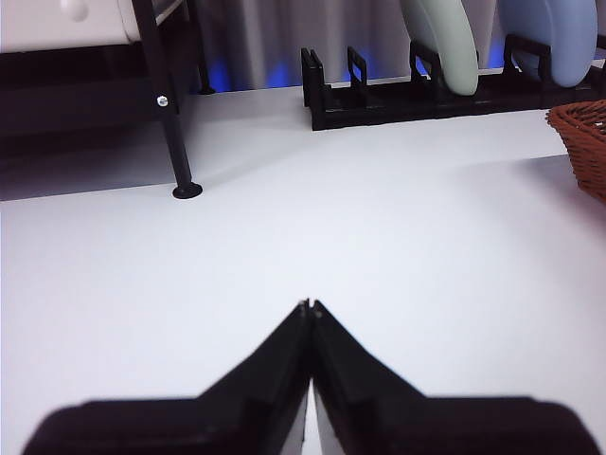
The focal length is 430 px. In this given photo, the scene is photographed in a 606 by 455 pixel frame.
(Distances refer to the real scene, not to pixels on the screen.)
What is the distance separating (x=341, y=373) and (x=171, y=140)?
0.350 metres

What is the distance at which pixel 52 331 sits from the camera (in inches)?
11.10

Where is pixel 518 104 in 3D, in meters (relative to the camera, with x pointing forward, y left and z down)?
(0.579, -0.279, -0.165)

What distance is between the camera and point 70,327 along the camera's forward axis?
11.20 inches

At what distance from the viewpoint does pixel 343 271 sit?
31.9 centimetres

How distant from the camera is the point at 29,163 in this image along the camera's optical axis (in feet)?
1.688

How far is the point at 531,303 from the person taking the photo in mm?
281

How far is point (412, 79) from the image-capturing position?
25.61 inches

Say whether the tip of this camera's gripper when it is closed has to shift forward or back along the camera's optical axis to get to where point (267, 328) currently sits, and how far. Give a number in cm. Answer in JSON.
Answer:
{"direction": "forward", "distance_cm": 14.3}

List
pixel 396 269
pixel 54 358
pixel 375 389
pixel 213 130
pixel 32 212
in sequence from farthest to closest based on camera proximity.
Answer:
1. pixel 213 130
2. pixel 32 212
3. pixel 396 269
4. pixel 54 358
5. pixel 375 389

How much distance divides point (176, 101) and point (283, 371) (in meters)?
0.345

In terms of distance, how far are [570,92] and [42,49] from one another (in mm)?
611

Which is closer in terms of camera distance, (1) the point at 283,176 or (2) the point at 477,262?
(2) the point at 477,262

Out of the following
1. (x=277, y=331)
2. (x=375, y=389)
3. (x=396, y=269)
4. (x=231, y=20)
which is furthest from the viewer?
(x=231, y=20)

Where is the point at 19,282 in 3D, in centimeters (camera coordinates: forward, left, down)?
(32.6, 21.9, 4.1)

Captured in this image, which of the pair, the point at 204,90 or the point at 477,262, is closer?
the point at 477,262

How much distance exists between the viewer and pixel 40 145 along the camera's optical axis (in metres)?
0.562

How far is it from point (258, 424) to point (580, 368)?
0.791 ft

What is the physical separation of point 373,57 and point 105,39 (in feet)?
1.703

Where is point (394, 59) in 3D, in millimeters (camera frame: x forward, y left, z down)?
(750, -146, -294)

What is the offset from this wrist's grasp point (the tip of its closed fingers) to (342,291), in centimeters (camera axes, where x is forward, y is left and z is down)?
(16.8, -2.3, 1.7)

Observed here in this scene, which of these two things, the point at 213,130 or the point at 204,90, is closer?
the point at 213,130

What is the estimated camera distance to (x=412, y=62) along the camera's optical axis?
25.16 inches

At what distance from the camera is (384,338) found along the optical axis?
0.864 feet

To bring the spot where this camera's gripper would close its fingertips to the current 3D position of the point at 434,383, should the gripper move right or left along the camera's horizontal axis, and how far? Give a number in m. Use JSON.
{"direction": "right", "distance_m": 0.068}

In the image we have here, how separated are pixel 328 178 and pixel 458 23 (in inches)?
9.27

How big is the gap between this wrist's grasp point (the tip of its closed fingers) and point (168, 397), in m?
0.146
